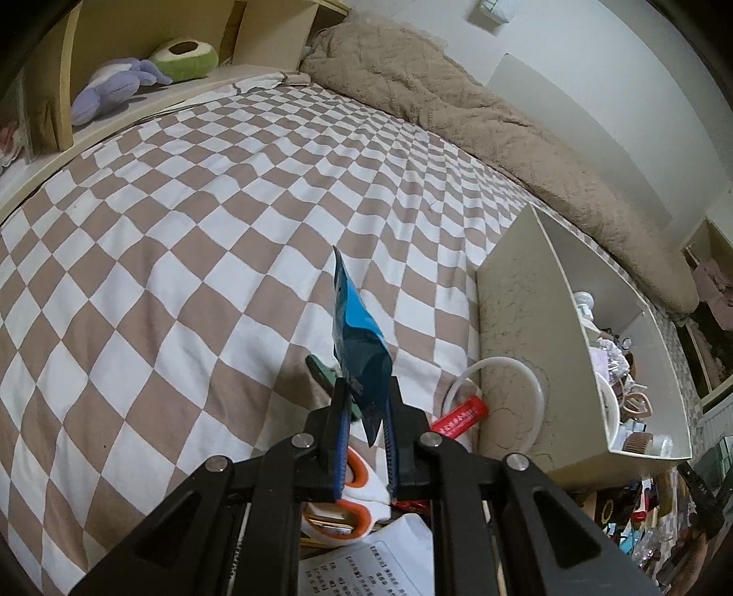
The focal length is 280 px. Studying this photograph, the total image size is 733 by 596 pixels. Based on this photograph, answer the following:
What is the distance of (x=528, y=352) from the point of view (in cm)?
18.2

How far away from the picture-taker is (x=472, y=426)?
201 millimetres

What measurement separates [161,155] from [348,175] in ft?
0.811

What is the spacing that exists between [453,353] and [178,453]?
218 mm

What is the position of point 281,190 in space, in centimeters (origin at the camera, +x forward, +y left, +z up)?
(27.4, 8.8, 13.4)

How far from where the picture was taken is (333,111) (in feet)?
1.568

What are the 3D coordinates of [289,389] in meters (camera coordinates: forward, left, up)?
(0.166, 0.046, -0.046)

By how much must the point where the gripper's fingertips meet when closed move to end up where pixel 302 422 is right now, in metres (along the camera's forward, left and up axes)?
(0.026, 0.036, -0.030)

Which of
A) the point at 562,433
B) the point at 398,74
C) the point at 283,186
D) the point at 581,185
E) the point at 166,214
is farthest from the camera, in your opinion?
the point at 581,185

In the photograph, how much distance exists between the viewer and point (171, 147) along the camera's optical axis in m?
0.245

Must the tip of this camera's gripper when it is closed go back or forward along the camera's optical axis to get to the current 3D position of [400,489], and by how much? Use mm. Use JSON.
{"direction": "back", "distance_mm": 66}

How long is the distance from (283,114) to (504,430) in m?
0.543

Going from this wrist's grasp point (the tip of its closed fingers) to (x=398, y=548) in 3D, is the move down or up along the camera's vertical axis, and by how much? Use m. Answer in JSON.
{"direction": "down", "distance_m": 0.085}

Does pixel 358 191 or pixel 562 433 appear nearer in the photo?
pixel 562 433

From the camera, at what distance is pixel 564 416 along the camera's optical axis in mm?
124

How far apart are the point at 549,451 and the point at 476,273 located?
24.4 centimetres

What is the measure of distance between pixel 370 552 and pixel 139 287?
216 millimetres

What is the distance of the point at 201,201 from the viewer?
0.217m

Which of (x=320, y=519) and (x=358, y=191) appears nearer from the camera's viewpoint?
(x=320, y=519)

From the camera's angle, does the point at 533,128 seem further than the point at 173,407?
Yes

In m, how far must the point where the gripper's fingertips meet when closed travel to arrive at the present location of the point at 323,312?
0.092

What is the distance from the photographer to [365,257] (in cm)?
26.0

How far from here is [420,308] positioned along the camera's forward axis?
0.845ft

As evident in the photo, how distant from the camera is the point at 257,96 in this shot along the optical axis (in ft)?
1.358

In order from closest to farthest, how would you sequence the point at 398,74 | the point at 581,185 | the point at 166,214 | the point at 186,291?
the point at 186,291 < the point at 166,214 < the point at 398,74 < the point at 581,185

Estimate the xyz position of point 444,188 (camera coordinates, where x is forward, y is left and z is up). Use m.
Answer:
(0.434, -0.139, 0.215)

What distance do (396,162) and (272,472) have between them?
18.86 inches
